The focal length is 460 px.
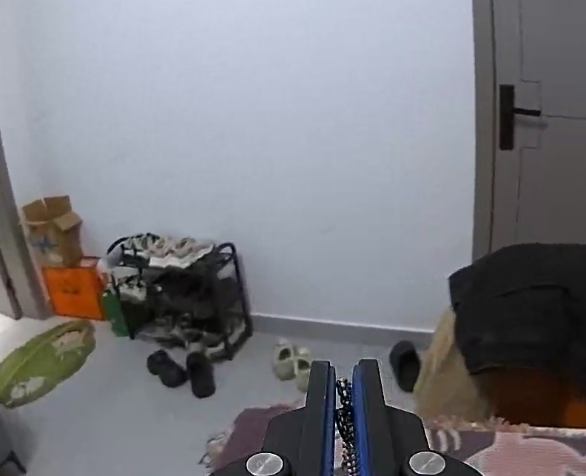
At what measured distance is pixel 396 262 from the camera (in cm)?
183.1

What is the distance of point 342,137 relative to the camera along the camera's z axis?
171.5 cm

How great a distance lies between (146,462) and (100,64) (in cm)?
178.1

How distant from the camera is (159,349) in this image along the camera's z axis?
1.961 meters

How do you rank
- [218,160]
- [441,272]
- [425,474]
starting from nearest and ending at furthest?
[425,474]
[441,272]
[218,160]

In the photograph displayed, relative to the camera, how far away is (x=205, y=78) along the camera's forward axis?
71.71 inches

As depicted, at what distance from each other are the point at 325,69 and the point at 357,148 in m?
0.330

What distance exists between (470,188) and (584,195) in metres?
0.450

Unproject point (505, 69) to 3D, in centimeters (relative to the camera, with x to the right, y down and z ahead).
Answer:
(72.8, -60.2, 139.5)

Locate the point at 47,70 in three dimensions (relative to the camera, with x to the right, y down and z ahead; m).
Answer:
(-1.354, -0.913, 2.114)

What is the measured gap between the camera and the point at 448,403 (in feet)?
2.268

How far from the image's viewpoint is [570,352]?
24.51 inches

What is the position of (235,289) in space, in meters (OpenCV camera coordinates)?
(-0.266, 0.234, 2.092)

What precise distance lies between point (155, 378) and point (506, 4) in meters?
2.082

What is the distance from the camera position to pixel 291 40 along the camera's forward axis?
1.642 metres

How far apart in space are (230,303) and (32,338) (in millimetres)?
1329

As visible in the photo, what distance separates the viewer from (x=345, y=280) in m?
1.952

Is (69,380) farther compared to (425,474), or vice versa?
(69,380)

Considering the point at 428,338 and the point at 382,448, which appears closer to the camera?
the point at 382,448

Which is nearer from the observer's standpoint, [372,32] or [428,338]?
[372,32]

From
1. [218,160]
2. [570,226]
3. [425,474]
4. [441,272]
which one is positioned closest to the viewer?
[425,474]

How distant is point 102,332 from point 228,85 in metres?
1.493

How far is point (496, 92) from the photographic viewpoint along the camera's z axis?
56.71 inches
